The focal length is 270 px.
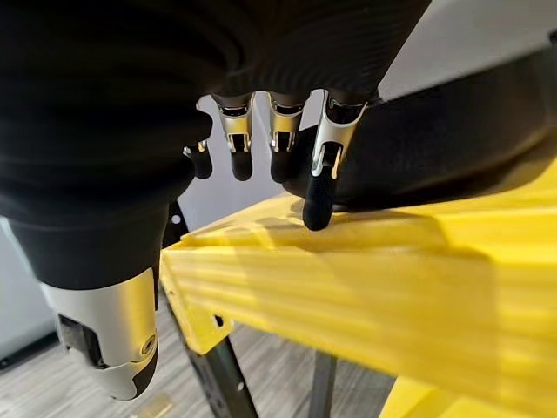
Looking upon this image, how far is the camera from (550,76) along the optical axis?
12.8 cm

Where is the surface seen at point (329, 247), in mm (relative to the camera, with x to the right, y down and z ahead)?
(32, 13, 137)

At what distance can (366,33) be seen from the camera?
63 mm

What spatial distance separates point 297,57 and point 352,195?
116mm

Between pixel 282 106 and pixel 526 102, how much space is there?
114 millimetres

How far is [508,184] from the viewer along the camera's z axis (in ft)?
0.433

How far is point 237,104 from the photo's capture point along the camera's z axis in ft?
0.411

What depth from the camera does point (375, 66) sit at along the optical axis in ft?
0.244

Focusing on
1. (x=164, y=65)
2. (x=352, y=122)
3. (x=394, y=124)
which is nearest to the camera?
(x=164, y=65)

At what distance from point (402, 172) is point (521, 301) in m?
0.082

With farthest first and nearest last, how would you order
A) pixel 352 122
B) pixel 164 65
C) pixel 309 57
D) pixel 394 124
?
1. pixel 394 124
2. pixel 352 122
3. pixel 309 57
4. pixel 164 65

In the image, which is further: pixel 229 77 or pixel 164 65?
pixel 229 77

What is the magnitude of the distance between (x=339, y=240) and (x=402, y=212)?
31 millimetres

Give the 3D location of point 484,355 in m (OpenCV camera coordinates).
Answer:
(0.079, 0.048, 0.099)

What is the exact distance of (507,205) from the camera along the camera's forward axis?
99 mm

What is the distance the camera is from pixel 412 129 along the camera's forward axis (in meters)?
0.142

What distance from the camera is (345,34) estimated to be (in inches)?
2.47

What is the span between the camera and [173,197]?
61 millimetres

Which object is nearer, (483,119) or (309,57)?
(309,57)

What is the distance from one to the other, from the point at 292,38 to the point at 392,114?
0.344 ft

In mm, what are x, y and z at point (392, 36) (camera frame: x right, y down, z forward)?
(29, -43, 64)

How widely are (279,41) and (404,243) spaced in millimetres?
91

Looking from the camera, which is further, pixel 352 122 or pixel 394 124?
pixel 394 124
